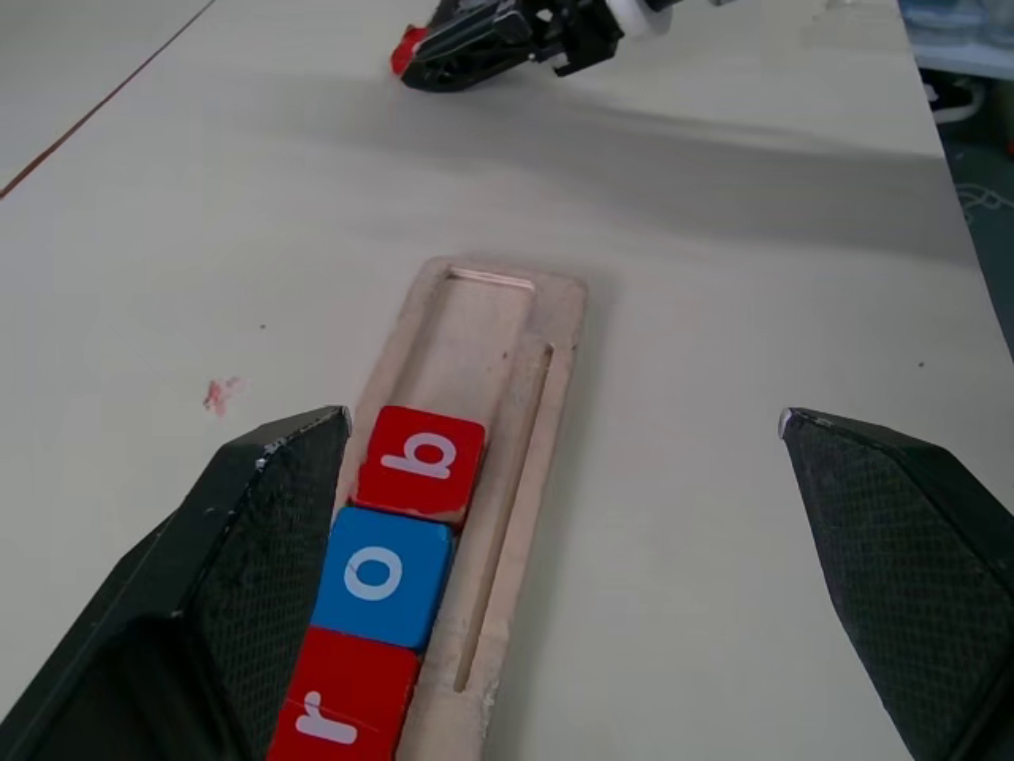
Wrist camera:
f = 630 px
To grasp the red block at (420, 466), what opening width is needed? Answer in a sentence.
From the image, the width of the red block at (420, 466) is estimated at 0.03 meters.
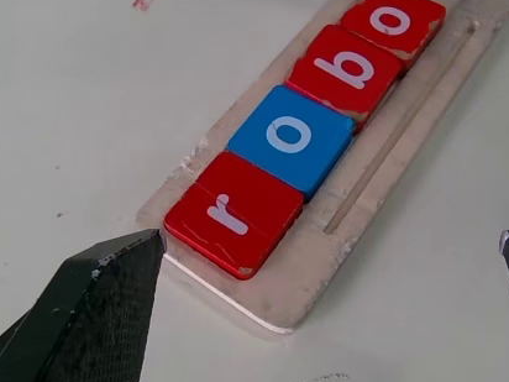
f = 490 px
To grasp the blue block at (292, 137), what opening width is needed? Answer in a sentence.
From the image, the width of the blue block at (292, 137) is estimated at 0.03 meters.
